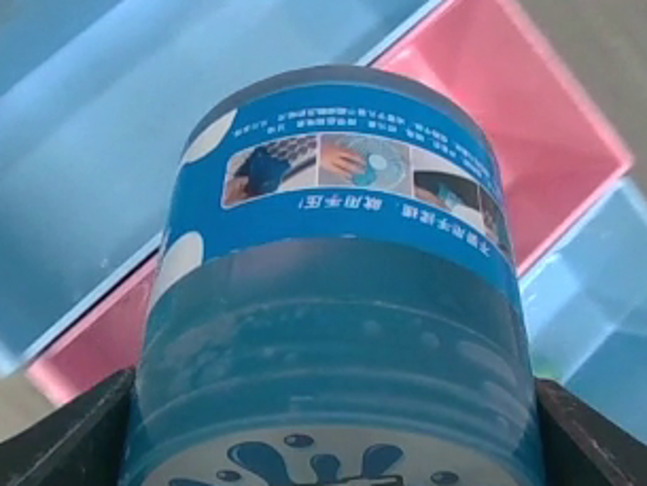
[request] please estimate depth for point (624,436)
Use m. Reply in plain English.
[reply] The range from the camera to point (624,436) is 0.106 meters.
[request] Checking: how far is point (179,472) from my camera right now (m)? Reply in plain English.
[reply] In camera coordinates, point (179,472) has a depth of 0.108 meters.
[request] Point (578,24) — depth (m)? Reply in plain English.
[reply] Seen from the camera, point (578,24) lies at a depth of 0.328 meters.
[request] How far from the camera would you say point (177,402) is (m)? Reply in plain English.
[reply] The depth of point (177,402) is 0.108 meters.
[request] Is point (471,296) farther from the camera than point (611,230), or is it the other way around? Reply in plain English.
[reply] Given point (471,296) and point (611,230), the farther one from the lens is point (611,230).
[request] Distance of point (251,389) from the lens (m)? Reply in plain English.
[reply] The photo places point (251,389) at a depth of 0.102 meters.
